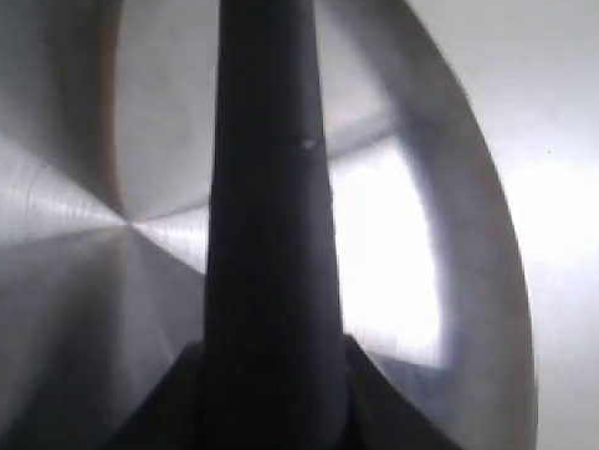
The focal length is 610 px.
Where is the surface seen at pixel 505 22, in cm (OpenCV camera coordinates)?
(9.6, -9.5, 29.4)

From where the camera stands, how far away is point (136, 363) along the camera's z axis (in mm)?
137

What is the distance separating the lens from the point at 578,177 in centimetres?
28.8

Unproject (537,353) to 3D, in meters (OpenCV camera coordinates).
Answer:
(0.086, 0.047, 0.230)

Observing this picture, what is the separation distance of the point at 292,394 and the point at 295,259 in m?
0.02

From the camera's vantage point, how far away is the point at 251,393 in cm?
8.3

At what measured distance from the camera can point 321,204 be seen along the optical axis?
9.9 cm

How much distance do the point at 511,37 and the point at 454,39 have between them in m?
0.05

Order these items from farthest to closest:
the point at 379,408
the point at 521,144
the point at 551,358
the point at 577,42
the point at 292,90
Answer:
the point at 577,42 > the point at 521,144 > the point at 551,358 > the point at 292,90 > the point at 379,408

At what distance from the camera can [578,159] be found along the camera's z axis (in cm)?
29.3

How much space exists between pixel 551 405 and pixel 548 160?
0.353 feet

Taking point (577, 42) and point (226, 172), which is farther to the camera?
point (577, 42)

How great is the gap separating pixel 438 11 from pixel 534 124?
67 mm

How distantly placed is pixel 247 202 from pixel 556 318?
0.613ft

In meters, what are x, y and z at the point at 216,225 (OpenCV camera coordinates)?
(-0.013, 0.000, 0.095)

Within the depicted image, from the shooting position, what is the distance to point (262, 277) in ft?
0.29

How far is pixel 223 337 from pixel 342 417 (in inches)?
0.78

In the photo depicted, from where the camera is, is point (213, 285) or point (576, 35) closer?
point (213, 285)

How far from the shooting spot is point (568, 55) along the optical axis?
32.3 centimetres

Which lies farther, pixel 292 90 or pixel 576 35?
pixel 576 35

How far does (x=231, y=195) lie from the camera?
3.78 inches

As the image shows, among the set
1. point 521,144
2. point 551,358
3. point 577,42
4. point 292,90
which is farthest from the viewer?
point 577,42

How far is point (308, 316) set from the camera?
0.291ft
